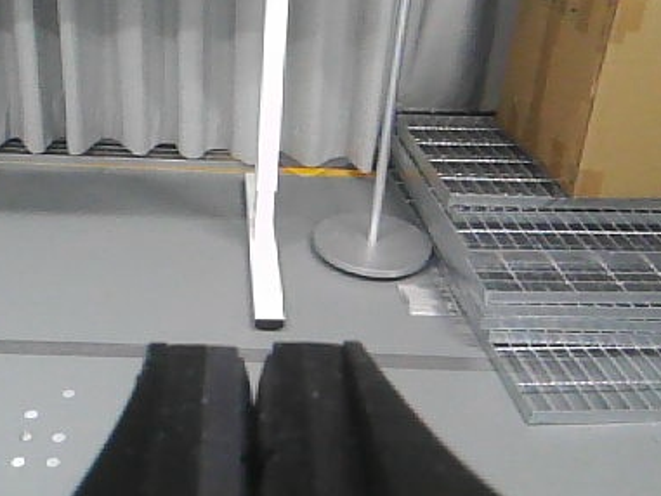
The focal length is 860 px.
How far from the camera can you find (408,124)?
2320 mm

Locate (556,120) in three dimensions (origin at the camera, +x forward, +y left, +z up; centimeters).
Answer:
(191.6, -49.1, 28.1)

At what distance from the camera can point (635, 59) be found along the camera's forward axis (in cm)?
173.3

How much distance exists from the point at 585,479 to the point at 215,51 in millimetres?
1365

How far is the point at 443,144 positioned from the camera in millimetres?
2116

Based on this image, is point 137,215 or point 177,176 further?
point 177,176

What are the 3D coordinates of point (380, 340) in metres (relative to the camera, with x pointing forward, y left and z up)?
(1.710, -0.097, -0.180)

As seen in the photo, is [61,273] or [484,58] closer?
[61,273]

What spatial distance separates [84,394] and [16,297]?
0.35 metres

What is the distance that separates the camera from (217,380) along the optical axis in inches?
4.43

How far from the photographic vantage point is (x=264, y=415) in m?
0.11

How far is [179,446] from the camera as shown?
9.8cm

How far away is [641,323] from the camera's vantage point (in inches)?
68.59

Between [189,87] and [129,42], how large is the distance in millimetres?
199

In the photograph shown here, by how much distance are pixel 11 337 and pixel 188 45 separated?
0.93m

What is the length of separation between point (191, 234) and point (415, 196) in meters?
0.56

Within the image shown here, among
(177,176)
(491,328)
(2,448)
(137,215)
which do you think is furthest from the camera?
(177,176)

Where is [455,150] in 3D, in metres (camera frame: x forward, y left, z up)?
(2.101, -0.302, 0.239)

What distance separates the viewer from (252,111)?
2277 mm

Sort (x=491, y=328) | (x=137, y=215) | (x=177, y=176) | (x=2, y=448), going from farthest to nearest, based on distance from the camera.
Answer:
(x=177, y=176) → (x=137, y=215) → (x=491, y=328) → (x=2, y=448)

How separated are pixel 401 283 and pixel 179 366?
5.916 feet

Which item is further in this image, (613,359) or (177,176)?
(177,176)

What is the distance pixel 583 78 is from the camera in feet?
5.89
